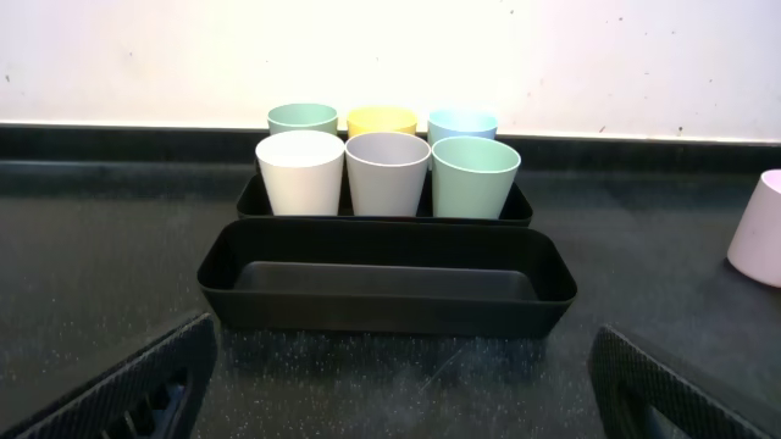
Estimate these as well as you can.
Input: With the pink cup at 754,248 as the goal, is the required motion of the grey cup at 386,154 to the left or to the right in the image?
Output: right
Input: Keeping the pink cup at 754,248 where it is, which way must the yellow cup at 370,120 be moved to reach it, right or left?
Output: right
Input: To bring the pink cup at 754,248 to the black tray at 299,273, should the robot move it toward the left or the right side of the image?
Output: left
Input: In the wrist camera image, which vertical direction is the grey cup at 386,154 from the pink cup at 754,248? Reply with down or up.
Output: up
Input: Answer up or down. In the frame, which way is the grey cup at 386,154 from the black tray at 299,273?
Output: up
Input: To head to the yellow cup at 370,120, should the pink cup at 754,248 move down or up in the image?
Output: up
